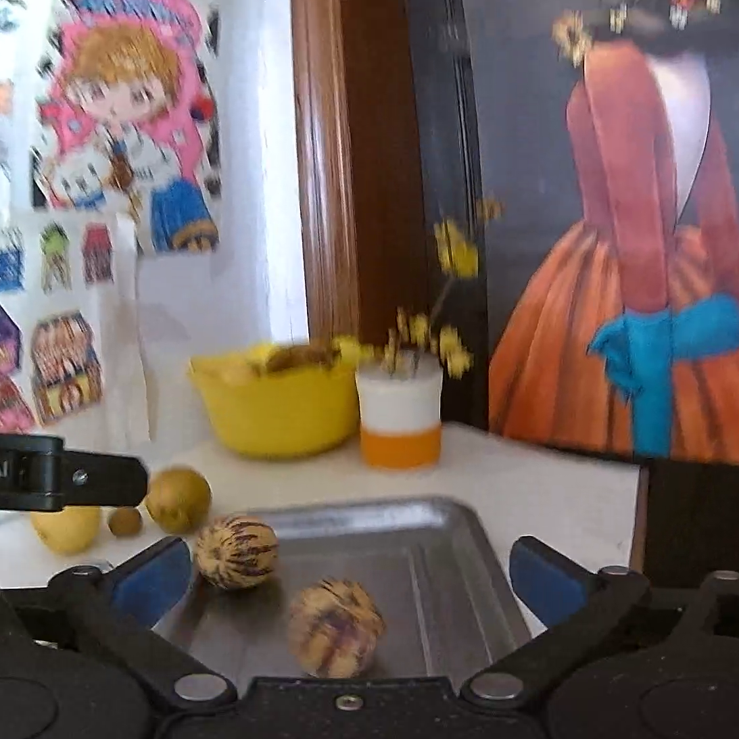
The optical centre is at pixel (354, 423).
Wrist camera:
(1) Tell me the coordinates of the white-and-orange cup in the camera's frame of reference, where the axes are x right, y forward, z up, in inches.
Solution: [1.6, 17.5, 0.4]
